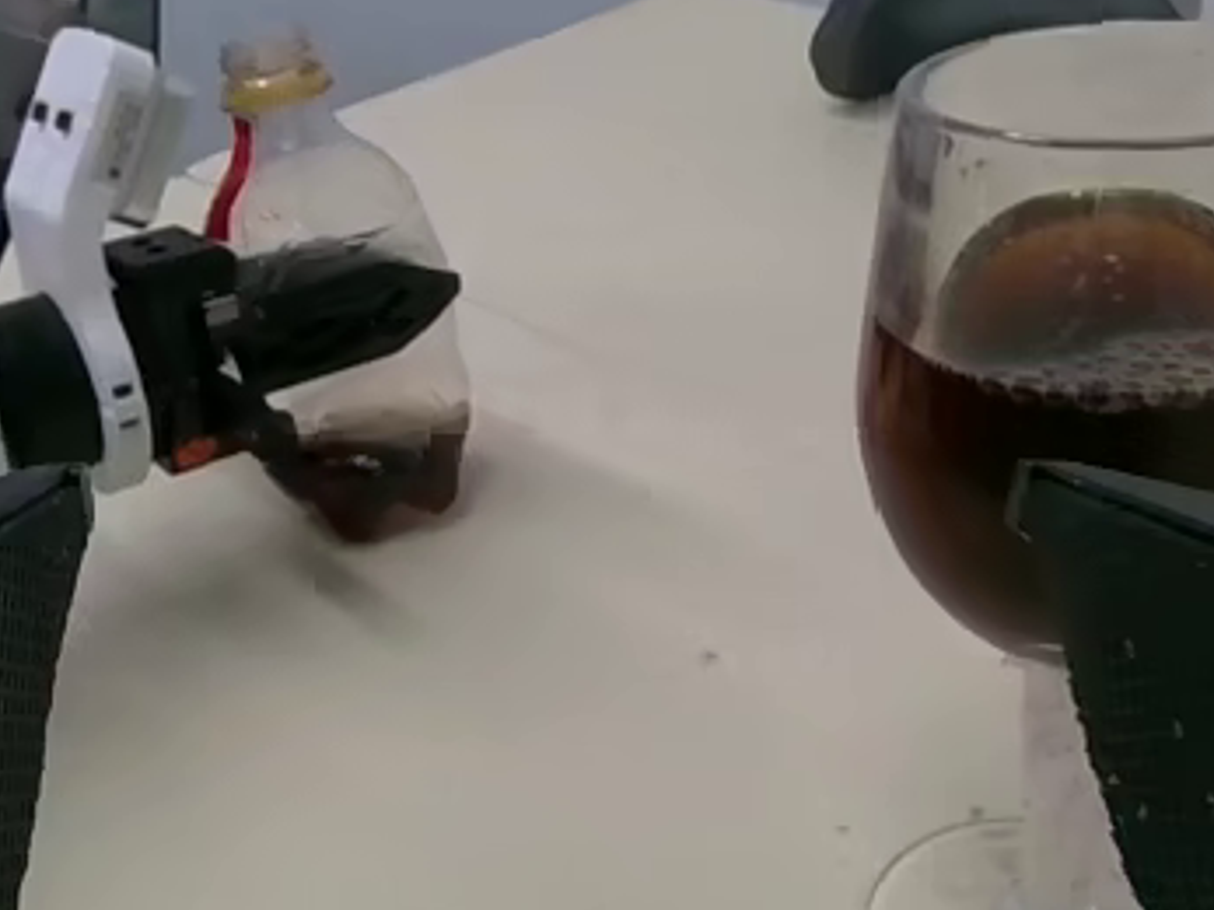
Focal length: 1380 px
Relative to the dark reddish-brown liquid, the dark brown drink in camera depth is closer.
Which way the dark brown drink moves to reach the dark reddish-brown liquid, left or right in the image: left.
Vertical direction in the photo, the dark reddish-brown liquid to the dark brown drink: up.
